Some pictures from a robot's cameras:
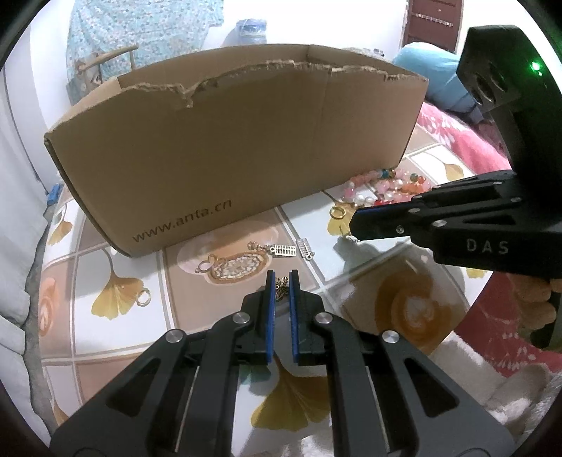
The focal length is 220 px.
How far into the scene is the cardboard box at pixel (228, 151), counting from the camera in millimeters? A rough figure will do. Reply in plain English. The depth is 119 mm.
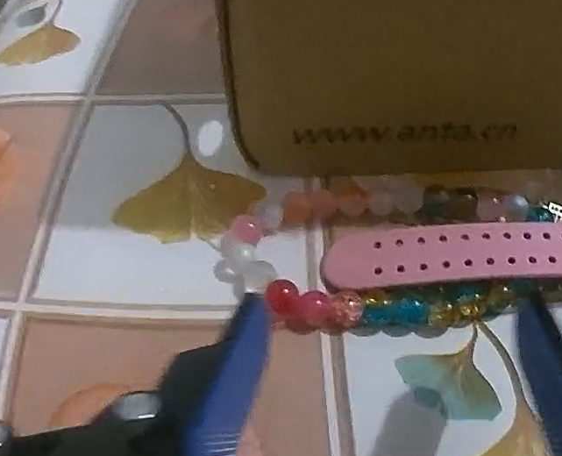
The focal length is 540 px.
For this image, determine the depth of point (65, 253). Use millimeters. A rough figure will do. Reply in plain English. Close to 180 mm.
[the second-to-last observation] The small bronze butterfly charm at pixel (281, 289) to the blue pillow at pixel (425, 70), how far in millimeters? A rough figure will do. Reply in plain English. Estimated: 598 mm.
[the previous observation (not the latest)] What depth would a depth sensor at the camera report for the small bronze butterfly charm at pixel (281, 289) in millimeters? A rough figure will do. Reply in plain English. The depth is 133 mm.
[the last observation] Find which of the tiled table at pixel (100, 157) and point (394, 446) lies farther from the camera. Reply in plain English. The tiled table at pixel (100, 157), I'd say.
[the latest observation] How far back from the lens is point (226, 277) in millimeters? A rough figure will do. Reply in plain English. The camera is 174 mm from point (226, 277).
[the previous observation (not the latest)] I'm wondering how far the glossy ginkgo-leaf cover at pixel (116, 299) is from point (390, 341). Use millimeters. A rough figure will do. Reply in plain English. Close to 174 mm.
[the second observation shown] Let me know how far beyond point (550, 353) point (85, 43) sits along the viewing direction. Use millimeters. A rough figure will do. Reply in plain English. Just about 164 mm.
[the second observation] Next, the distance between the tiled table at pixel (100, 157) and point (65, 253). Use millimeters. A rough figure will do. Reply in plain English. Straight line: 45 mm.
